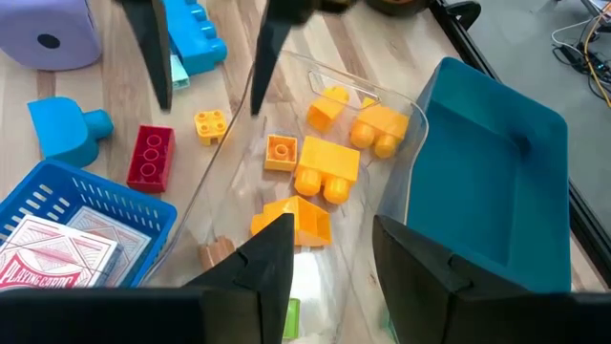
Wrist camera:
Tell me if the gripper is on the right or left side of the small yellow brick @ (211, 124) as shown in the photo.

right

State whether the fingertips appear to the right or left of the red brick @ (151, 157) in the image.

right

Would advancing the gripper 8 cm along its pointing direction leave the fingertips short of the point level with the red brick @ (151, 157)? (Y/N)

Y

